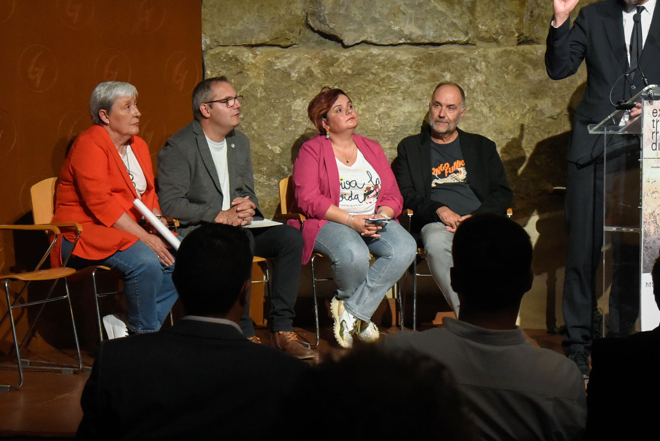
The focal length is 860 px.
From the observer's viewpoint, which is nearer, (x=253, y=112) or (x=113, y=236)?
(x=113, y=236)

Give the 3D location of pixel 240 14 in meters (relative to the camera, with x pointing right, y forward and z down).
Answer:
(-0.49, 4.71, -1.13)

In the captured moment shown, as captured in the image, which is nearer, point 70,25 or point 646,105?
point 646,105

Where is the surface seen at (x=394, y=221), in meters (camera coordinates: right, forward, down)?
(0.32, 4.33, 0.01)

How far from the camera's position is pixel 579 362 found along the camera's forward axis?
12.2ft

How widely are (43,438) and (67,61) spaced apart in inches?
85.2

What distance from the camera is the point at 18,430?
2.61m

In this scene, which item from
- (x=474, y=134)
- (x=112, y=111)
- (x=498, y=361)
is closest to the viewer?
(x=498, y=361)

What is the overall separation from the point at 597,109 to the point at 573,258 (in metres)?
0.64

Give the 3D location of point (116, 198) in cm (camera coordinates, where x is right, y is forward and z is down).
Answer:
(-95, 377, -10)

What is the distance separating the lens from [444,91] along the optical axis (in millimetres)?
4490

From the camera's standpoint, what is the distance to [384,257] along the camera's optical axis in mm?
4156

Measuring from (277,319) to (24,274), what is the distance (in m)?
1.17

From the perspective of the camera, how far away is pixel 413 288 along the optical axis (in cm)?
441

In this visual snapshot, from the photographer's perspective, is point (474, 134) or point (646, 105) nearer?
point (646, 105)

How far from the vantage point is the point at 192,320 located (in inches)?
67.7

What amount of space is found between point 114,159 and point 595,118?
6.83 feet

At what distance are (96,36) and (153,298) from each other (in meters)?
1.44

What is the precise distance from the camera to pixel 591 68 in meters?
3.85

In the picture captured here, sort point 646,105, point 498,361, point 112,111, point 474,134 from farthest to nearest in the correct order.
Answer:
point 474,134 > point 112,111 > point 646,105 > point 498,361

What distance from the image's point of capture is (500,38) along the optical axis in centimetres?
491

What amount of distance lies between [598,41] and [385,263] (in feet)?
4.45

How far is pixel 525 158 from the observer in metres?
4.92
